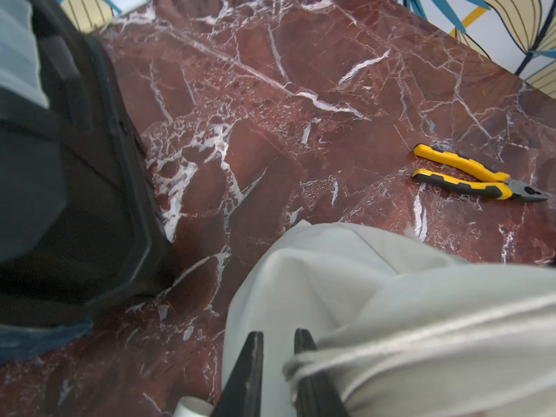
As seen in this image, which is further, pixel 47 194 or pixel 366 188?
pixel 366 188

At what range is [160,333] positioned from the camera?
222 millimetres

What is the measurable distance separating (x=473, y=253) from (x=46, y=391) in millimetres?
455

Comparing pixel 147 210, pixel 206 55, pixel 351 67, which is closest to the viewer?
pixel 147 210

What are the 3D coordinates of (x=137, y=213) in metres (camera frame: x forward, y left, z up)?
(0.145, 0.087, -0.003)

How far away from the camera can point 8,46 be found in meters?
0.101

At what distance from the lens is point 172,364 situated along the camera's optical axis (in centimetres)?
21.5

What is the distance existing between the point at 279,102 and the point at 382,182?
17.7 cm

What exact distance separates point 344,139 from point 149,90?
277mm

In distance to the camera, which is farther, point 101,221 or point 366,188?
point 366,188

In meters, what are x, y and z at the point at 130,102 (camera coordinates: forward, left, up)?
(0.310, 0.197, 0.133)

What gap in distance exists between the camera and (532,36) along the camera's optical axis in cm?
41.2

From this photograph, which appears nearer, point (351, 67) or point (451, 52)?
point (351, 67)

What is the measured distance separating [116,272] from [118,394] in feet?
0.488

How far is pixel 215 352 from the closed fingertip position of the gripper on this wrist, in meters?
0.159

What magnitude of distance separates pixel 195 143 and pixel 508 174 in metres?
0.438

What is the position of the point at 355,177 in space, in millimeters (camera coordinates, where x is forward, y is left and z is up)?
(306, -101, 39)

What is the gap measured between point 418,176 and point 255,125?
224 millimetres

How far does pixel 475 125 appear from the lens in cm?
36.1

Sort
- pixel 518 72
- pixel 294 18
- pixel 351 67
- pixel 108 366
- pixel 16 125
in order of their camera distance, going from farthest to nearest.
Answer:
1. pixel 518 72
2. pixel 294 18
3. pixel 351 67
4. pixel 108 366
5. pixel 16 125

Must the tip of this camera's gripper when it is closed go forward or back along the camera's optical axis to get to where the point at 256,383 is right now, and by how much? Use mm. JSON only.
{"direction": "back", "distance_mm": 27}

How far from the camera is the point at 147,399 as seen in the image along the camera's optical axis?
20.4cm

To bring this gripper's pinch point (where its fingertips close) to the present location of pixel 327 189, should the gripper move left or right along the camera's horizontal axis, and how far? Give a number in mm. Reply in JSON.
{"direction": "right", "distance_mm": 63}

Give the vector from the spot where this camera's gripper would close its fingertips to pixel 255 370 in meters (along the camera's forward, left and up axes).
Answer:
(-0.024, 0.007, 0.003)

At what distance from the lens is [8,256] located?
0.270 ft

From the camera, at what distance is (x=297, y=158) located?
1.007ft

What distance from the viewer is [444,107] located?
0.367m
